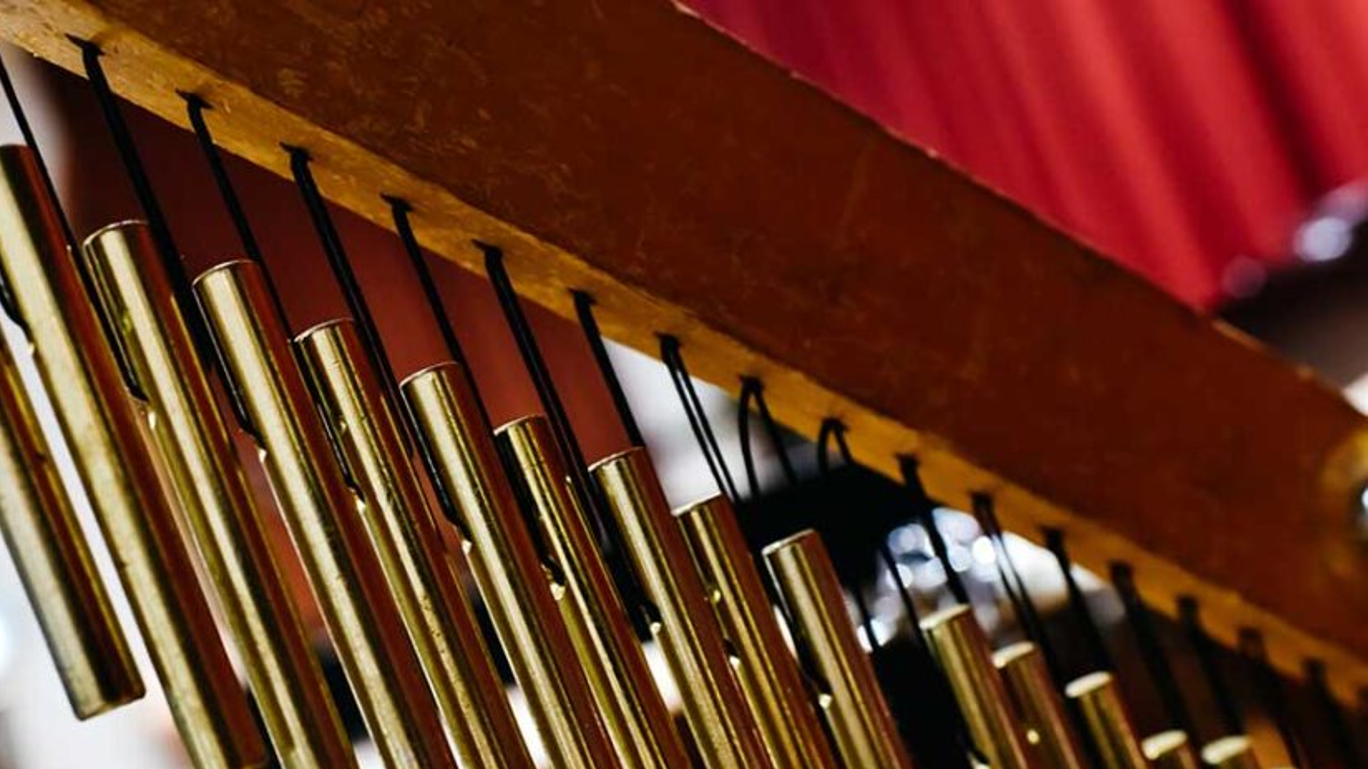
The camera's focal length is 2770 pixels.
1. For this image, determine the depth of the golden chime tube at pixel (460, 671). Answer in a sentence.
The golden chime tube at pixel (460, 671) lies at roughly 43.2cm from the camera.
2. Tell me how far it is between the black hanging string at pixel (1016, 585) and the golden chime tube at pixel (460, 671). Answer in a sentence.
A string stretched from the black hanging string at pixel (1016, 585) to the golden chime tube at pixel (460, 671) would measure 17.4cm.
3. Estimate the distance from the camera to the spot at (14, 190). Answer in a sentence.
The estimated depth of the spot at (14, 190) from the camera is 41.0cm.
